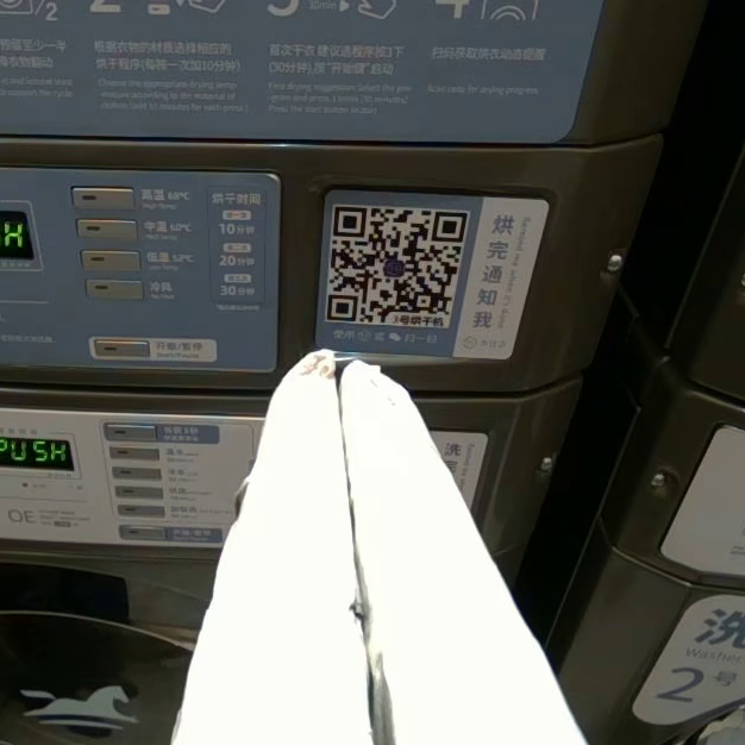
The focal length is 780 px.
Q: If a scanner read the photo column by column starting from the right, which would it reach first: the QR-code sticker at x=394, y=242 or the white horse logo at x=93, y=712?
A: the QR-code sticker
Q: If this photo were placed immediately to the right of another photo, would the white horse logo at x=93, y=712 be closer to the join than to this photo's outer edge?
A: yes
